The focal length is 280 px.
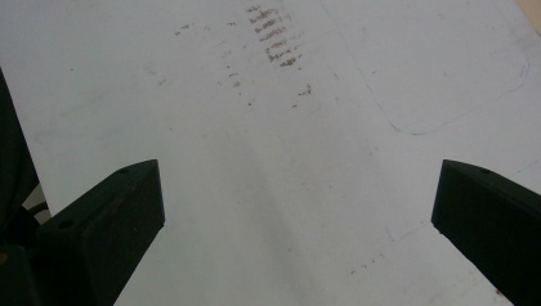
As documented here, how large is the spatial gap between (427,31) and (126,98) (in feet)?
1.00

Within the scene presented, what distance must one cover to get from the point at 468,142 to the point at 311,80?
164mm

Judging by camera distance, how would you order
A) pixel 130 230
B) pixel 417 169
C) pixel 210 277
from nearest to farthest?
pixel 130 230 → pixel 210 277 → pixel 417 169

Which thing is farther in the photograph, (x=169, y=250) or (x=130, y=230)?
(x=169, y=250)

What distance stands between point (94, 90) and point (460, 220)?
28.0cm

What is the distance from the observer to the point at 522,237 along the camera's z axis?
64 mm

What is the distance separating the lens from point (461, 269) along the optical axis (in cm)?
24.6

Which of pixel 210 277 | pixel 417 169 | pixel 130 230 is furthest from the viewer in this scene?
pixel 417 169

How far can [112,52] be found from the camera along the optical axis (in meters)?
0.26

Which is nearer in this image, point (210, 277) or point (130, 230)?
point (130, 230)

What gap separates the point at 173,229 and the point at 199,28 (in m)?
0.19

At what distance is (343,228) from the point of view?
24.4cm

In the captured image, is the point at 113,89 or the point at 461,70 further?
the point at 461,70

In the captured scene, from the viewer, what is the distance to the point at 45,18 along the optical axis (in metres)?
0.26

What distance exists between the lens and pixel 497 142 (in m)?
0.27

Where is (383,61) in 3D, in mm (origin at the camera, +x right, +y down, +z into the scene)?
(112, -92, 278)

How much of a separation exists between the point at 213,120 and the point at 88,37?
0.459 feet

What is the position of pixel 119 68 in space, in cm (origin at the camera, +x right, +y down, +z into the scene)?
(-13.8, -7.7, 25.3)

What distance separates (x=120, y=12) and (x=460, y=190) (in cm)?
30.5

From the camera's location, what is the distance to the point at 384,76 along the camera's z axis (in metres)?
0.28

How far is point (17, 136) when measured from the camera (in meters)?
0.36

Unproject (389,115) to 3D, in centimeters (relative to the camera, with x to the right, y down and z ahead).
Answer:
(11.4, -3.6, 26.7)

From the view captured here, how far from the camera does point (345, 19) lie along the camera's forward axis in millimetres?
282
